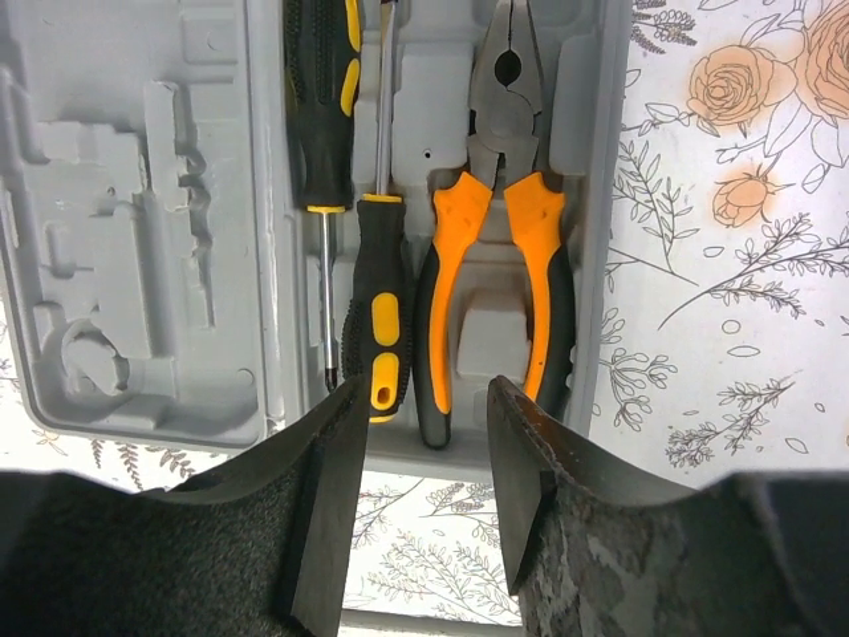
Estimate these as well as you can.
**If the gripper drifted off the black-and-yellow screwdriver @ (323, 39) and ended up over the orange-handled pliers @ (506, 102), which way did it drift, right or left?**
right

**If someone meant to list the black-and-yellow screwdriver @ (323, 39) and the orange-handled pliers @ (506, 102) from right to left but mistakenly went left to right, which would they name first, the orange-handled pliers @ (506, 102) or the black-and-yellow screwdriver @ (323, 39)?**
the black-and-yellow screwdriver

